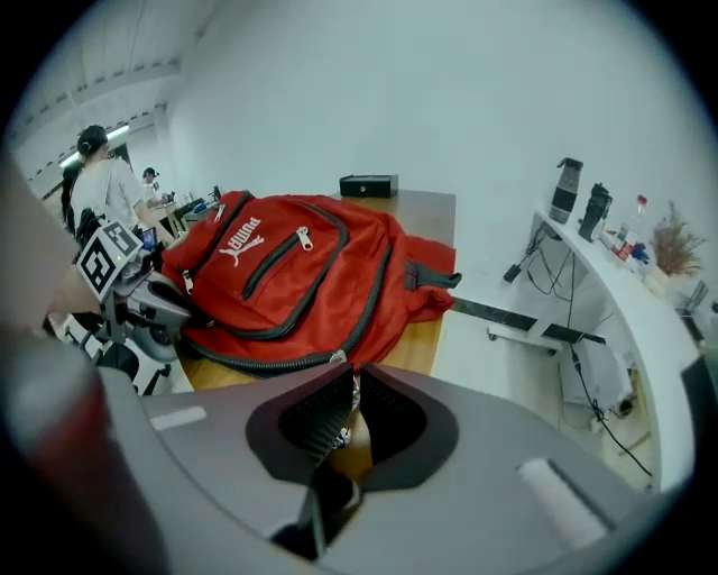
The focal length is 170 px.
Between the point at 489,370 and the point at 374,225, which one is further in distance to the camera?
the point at 489,370

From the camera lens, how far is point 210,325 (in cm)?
19.3

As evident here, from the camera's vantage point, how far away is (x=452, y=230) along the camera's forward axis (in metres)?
0.391

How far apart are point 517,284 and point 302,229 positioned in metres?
1.077

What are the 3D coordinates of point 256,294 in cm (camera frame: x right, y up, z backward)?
(-12.8, -1.4, -19.1)

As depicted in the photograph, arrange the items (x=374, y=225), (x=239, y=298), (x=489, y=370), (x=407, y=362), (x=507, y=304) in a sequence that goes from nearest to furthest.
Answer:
(x=407, y=362)
(x=239, y=298)
(x=374, y=225)
(x=489, y=370)
(x=507, y=304)

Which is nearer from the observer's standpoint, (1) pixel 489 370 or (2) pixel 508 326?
(1) pixel 489 370

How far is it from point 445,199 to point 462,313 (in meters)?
0.740

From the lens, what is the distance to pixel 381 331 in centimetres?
17.3

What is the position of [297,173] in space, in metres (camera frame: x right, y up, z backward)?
(-0.412, 0.730, -0.975)

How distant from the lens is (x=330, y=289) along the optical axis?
20.5cm

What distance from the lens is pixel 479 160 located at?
1.723 ft

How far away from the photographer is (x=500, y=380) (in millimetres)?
670

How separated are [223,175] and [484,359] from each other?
2.705 metres

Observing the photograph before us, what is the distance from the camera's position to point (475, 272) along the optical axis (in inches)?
32.84

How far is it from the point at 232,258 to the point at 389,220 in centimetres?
23.9

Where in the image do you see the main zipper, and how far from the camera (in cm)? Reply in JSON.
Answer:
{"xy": [282, 366], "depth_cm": 15.5}

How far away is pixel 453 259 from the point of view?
0.241 metres
